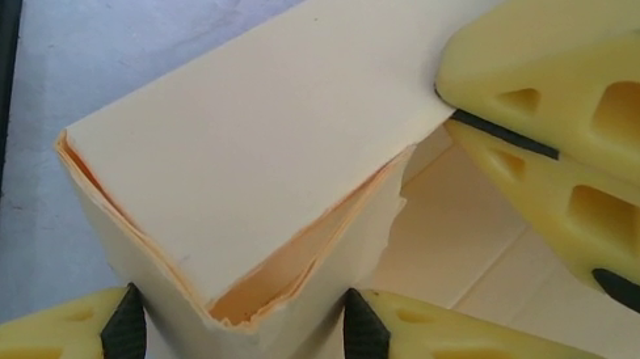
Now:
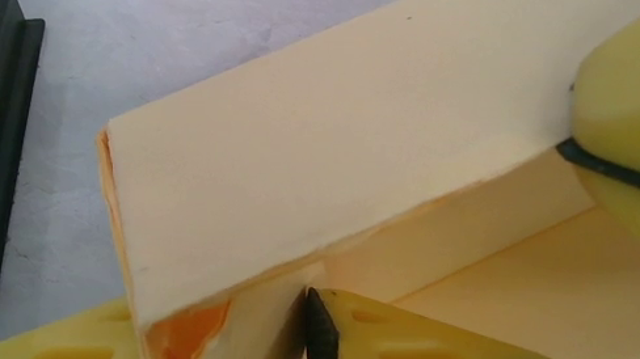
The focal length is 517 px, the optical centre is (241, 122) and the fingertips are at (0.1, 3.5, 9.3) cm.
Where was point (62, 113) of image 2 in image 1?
[45, 79]
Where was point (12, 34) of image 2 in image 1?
out of view
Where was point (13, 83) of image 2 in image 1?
out of view
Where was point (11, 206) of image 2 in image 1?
[2, 164]
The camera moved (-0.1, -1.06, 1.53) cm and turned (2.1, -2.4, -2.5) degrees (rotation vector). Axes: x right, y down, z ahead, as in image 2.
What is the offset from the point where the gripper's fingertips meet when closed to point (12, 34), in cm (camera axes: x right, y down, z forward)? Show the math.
Match in image 1: out of view, so can't triangulate
Depth ≈ 21.0 cm
Right of the camera = (x - centre x) * depth / focal length = (12 - 241) * 21.0 / 517 = -9.3 cm
Down from the camera = (y - centre y) * depth / focal length = (34 - 122) * 21.0 / 517 = -3.6 cm
From the fingertips = (right, down, depth) - fingertips = (-9.3, -3.6, 21.0) - (0.1, 3.5, 9.3) = (-9.4, -7.1, 11.7) cm
Is that point where the fingertips would close? no
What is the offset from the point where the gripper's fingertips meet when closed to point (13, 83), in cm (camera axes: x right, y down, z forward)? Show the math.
Match in image 1: out of view, so can't triangulate
Depth ≈ 21.1 cm
Right of the camera = (x - centre x) * depth / focal length = (13 - 241) * 21.1 / 517 = -9.3 cm
Down from the camera = (y - centre y) * depth / focal length = (83 - 122) * 21.1 / 517 = -1.6 cm
From the fingertips = (right, down, depth) - fingertips = (-9.3, -1.6, 21.1) - (0.1, 3.5, 9.3) = (-9.4, -5.1, 11.8) cm
Is that point where the fingertips would close? no
